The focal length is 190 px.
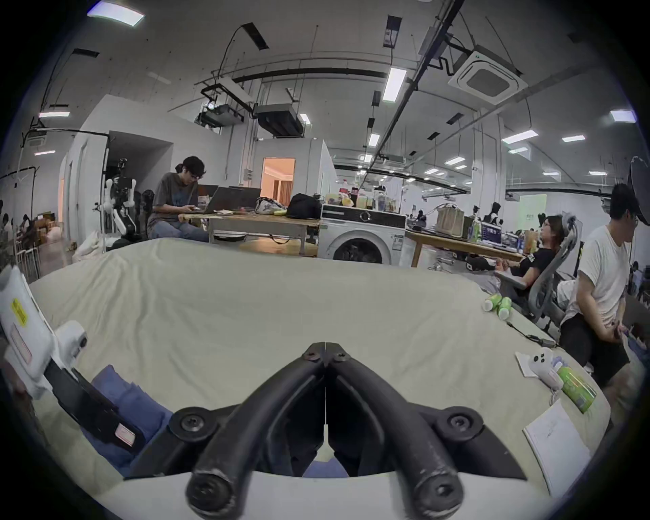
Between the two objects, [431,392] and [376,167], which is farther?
[376,167]

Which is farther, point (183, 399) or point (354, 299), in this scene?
point (354, 299)

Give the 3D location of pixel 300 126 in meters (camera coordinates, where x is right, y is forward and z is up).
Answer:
(-0.768, 5.087, 4.205)

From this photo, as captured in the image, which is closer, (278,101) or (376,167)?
(278,101)

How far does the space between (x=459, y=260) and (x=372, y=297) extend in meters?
4.768

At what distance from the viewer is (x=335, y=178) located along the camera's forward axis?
7673mm

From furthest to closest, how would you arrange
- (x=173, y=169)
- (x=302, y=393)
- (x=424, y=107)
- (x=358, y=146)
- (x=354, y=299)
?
(x=358, y=146)
(x=424, y=107)
(x=173, y=169)
(x=354, y=299)
(x=302, y=393)

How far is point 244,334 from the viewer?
33.9cm

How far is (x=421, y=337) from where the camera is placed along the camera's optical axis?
0.381 metres

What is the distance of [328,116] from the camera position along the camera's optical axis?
654.2 cm

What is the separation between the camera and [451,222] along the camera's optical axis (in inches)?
46.53

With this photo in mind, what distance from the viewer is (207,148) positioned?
4365mm

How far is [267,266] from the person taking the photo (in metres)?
0.768

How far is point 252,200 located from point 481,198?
21.194ft

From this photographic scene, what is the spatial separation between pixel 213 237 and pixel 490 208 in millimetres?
6770

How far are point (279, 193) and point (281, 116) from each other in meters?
2.856

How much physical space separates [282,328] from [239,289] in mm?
221

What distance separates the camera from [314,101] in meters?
5.551

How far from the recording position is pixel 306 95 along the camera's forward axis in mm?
5174

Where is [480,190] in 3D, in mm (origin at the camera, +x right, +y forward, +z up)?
(4946, 4526, 2213)

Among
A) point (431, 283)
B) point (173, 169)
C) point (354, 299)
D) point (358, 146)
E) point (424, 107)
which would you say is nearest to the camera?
point (354, 299)

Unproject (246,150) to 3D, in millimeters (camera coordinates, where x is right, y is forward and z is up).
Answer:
(-2517, 5247, 3557)

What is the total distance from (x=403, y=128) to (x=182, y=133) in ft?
26.591
